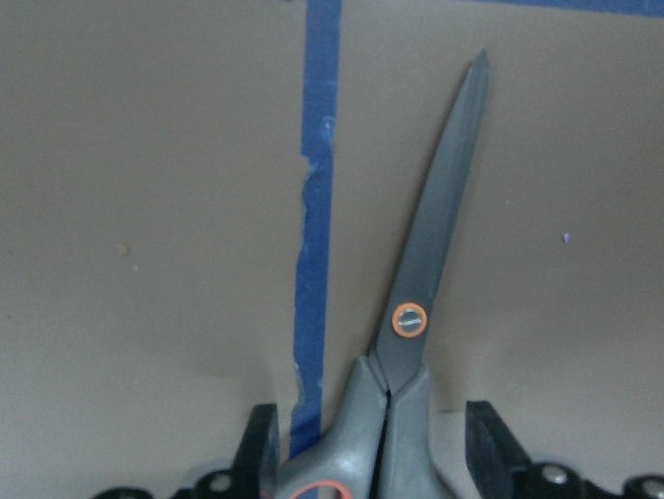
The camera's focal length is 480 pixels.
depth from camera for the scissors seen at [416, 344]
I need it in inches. ~5.8 inches.
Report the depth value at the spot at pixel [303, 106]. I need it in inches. ~5.6 inches.
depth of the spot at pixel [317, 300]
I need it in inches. ~5.9 inches.
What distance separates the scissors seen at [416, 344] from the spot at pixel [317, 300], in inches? ~1.3 inches.
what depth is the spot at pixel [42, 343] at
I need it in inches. ~5.7 inches.
